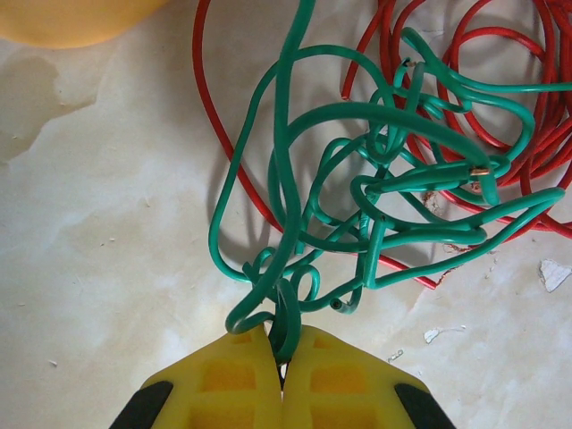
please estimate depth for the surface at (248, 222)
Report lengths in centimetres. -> 12.6 cm
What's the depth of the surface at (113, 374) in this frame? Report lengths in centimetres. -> 11.2 cm
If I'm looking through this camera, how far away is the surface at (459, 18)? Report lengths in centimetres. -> 15.5 cm
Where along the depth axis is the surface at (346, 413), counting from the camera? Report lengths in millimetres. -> 59 mm
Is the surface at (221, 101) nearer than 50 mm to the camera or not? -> No
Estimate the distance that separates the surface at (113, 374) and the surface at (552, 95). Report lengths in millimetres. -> 204 mm
